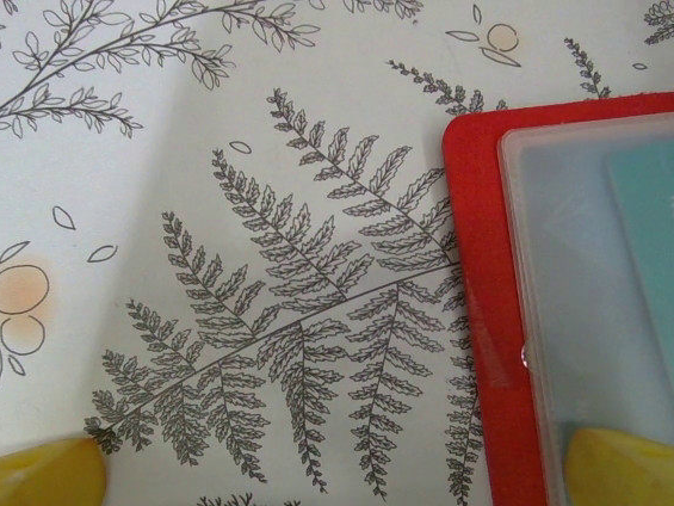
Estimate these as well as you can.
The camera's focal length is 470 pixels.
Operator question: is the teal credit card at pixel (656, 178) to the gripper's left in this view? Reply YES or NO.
NO

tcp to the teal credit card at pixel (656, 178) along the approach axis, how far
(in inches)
1.1

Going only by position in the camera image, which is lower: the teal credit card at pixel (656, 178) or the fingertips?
the fingertips

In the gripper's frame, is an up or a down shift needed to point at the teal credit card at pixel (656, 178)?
up

